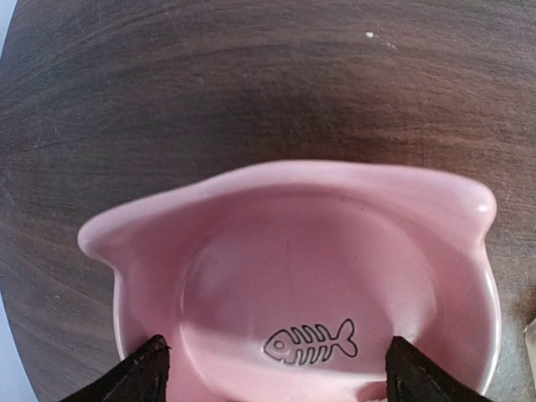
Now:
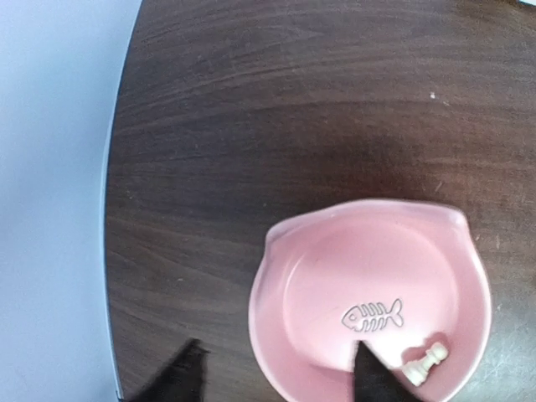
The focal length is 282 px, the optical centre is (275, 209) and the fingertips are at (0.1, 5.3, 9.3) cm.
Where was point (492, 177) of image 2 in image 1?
[463, 161]
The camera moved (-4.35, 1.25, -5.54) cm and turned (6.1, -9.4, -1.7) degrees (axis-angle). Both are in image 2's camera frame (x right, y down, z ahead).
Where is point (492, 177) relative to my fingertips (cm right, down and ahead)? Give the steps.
In image 1: (463, 161)
Lens distortion: too large to triangulate
Depth ≈ 13.6 cm
Right of the camera ≈ 13.1 cm
Down from the camera ≈ -1.9 cm
Offset = (right, down, depth) - fingertips = (13.1, -1.9, 13.6) - (0.1, 5.3, 9.3) = (13.0, -7.2, 4.3) cm
Between the fingers? no
